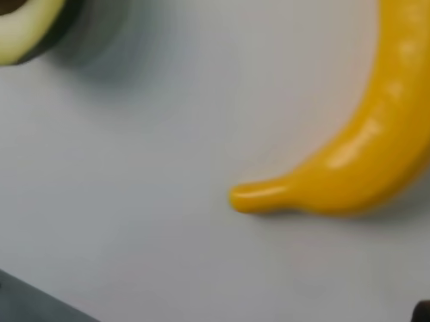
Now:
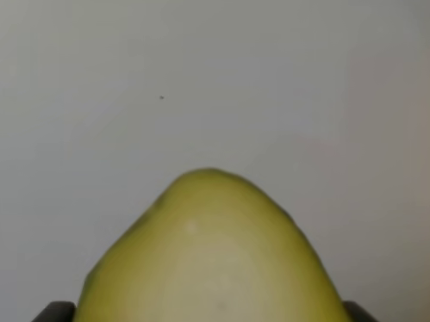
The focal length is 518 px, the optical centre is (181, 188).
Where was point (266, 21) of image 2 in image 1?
out of view
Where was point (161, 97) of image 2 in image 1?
out of view
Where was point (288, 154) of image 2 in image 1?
out of view
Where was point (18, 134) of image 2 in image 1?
out of view
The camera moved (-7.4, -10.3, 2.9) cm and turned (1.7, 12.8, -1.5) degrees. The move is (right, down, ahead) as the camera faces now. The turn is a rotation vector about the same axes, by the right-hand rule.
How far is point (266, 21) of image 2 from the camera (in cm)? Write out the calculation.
Match in image 1: out of view, so can't triangulate
Estimated depth: about 18.3 cm
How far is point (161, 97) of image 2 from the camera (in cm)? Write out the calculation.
Match in image 1: out of view, so can't triangulate
Estimated depth: about 19.0 cm
